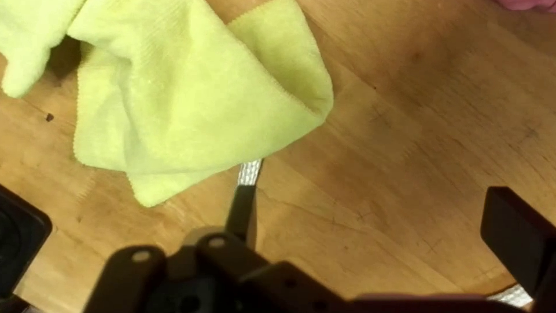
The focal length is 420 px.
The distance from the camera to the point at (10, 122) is 30.6 cm.
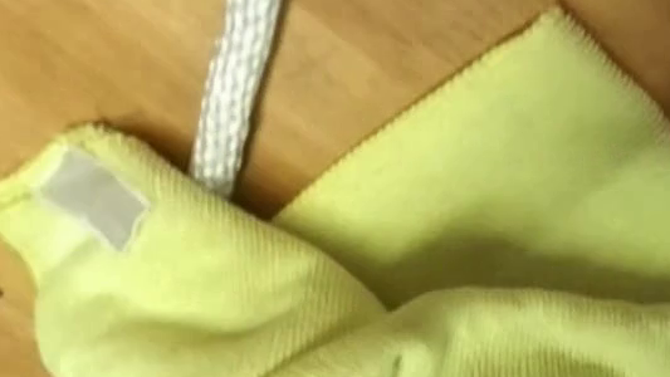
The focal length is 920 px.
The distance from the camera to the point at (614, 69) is 22.4 cm.
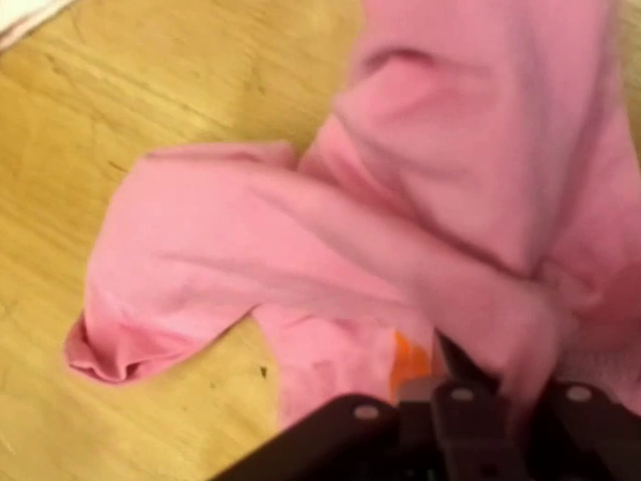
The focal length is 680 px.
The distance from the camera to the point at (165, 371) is 30.5 cm.
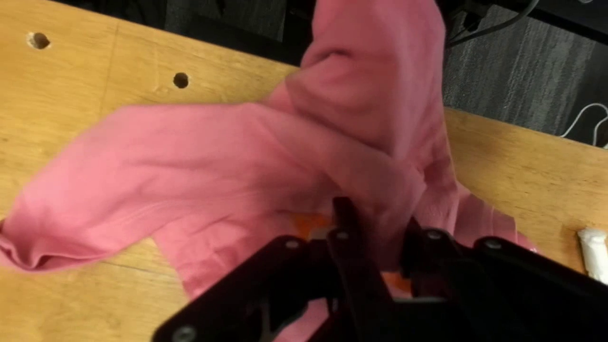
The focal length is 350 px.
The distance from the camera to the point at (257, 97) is 20.8 cm.
